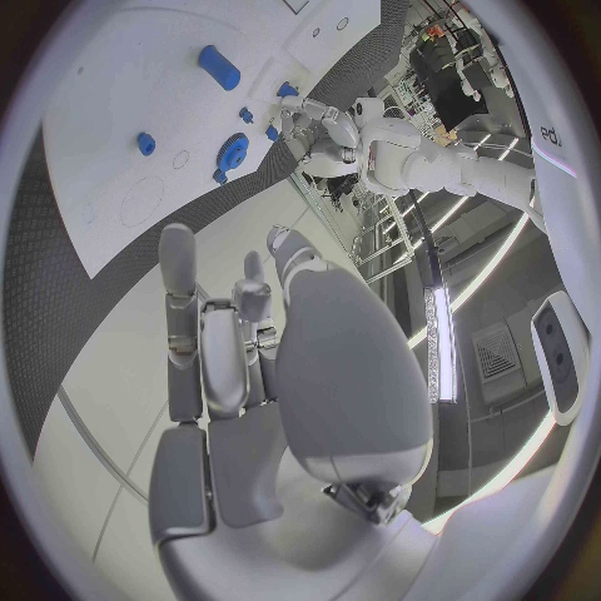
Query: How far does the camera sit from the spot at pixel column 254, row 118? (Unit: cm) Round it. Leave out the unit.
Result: 21
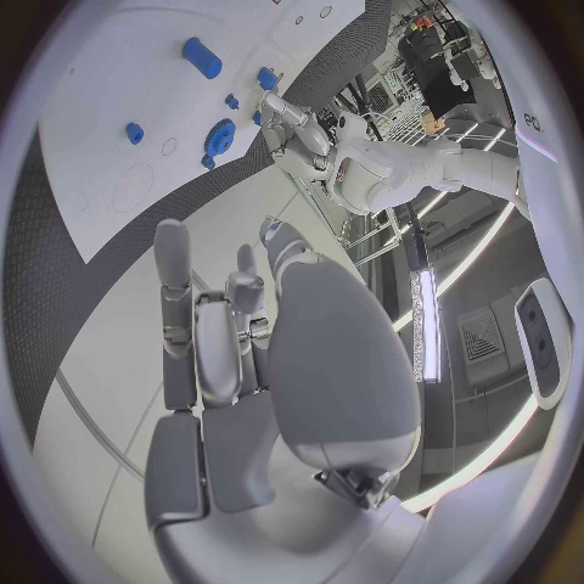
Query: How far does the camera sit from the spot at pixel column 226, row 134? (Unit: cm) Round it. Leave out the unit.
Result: 22
